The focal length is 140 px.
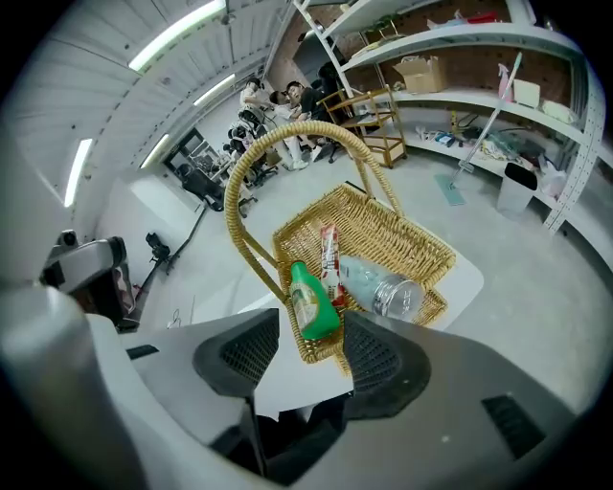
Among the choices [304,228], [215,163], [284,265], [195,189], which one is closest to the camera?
[284,265]

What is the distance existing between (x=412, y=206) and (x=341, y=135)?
1.038m

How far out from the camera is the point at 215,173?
218.0 centimetres

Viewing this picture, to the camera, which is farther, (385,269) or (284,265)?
(284,265)

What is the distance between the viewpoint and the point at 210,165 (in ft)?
7.033

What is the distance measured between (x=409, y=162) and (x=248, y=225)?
6.607 ft

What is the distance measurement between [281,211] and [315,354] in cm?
165.9

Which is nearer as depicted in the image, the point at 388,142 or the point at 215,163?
the point at 388,142

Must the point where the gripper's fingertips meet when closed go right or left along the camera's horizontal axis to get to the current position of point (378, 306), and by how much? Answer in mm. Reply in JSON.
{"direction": "right", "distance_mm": 52}

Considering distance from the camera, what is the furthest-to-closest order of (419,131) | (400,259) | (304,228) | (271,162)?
1. (271,162)
2. (419,131)
3. (304,228)
4. (400,259)

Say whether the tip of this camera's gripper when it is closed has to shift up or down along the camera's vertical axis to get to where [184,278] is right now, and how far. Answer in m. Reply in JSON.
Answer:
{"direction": "down", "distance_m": 0.659}

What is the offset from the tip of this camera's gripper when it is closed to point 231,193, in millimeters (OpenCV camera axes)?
(-47, -85, -14)

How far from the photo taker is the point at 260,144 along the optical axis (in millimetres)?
81

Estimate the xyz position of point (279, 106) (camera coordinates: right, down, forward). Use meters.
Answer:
(-0.413, -1.871, 1.599)

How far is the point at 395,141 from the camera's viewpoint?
1.116m

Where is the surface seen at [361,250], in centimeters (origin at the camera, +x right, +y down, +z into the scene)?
(6.6, 1.4, 17.2)

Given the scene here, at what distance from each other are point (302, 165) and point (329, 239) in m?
2.289

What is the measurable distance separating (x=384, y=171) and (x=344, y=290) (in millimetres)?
1429

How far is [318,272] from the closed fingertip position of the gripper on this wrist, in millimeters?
83

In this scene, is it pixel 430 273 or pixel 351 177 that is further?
pixel 351 177

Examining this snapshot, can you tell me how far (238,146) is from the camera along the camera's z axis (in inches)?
84.83

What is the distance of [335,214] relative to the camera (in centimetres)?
22.9

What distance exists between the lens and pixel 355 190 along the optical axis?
19.9 centimetres

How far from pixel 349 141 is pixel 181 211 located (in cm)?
553.1

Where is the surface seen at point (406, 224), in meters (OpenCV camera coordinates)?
(0.099, -0.015, 0.130)

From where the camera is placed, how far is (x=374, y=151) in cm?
119.6

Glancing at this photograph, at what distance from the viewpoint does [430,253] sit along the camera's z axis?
108 millimetres
